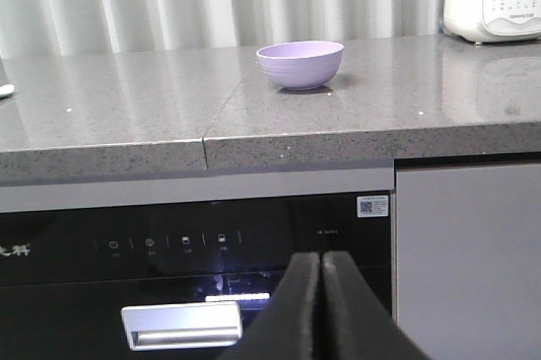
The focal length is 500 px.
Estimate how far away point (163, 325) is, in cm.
70.7
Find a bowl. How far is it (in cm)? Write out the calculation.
Pixel: (300, 65)
Opposite edges: (261, 65), (339, 65)
Span in pixels = 339 - 261 = 78 px
Actual span ≈ 11.4 cm
Depth = focal length · actual span / span in pixels = 500 · 11.4 / 78 = 73.1 cm
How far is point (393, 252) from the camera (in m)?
0.681
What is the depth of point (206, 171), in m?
0.609
